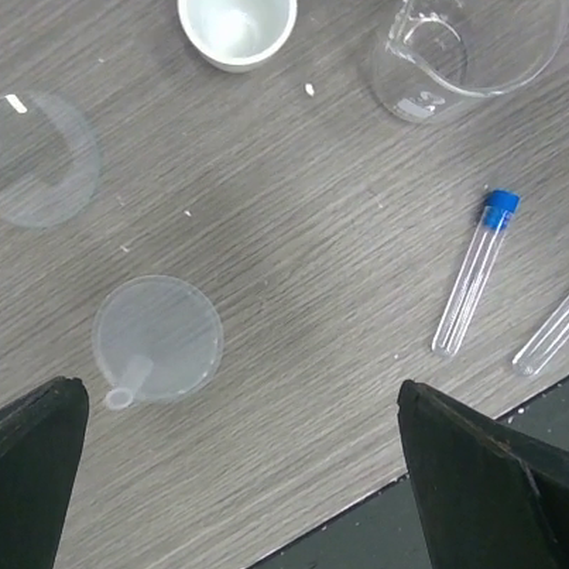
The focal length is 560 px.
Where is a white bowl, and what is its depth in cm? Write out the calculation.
Location: (239, 26)
Edges: (184, 28), (291, 28)
Apparent span = 291 − 184 = 107 px
Real span ≈ 4.2 cm
Distance from the camera = focal length × real span / apparent span = 560 × 4.2 / 107 = 22.0 cm
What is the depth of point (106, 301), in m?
0.268
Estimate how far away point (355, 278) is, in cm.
27.2
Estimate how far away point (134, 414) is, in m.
0.279
